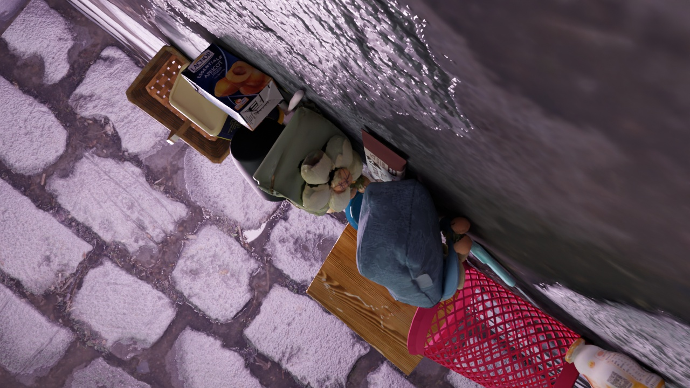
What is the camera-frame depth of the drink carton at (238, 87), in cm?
62.9
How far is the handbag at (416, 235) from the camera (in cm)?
56.9
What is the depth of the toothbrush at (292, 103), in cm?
60.4
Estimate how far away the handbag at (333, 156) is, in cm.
61.5
